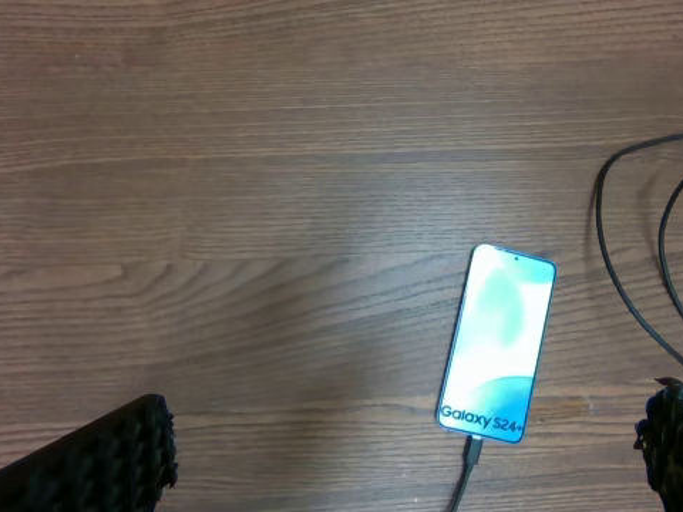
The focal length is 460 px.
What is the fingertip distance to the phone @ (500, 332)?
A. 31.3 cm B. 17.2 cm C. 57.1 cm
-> A
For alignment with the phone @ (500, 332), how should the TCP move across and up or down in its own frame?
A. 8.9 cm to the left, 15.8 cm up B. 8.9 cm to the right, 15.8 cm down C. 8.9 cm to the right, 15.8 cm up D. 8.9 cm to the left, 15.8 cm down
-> B
